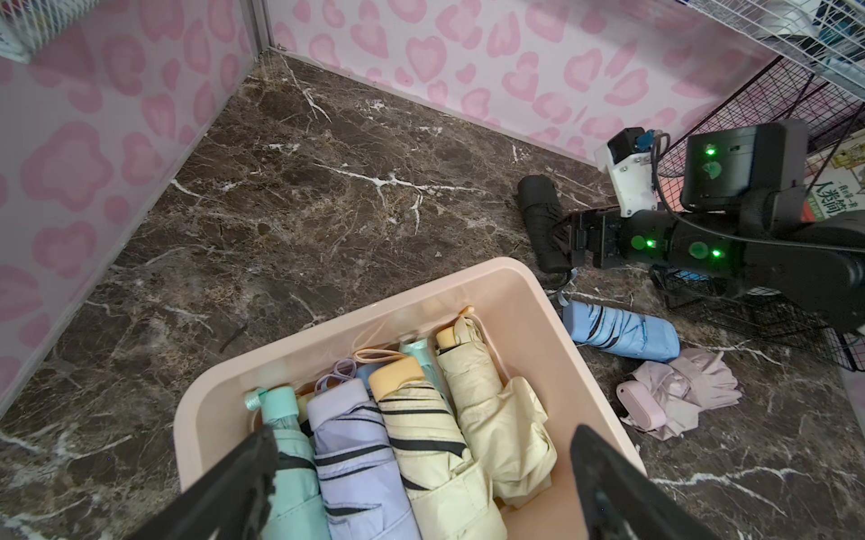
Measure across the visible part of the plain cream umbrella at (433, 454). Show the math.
Physical span: about 5.7 cm
Endpoints: (399, 467), (465, 444)
Span in the image = sqrt((465 - 399)^2 + (467 - 444)^2) = 70 px
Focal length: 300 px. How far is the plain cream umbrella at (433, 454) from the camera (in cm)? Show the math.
Depth = focal length * physical span / span in the image = 300 * 5.7 / 70 = 24.4 cm
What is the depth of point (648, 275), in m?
0.513
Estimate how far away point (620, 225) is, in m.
0.343
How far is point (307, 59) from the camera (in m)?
0.547
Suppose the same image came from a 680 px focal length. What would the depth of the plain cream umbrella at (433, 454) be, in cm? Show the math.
Depth = focal length * physical span / span in the image = 680 * 5.7 / 70 = 55.4 cm
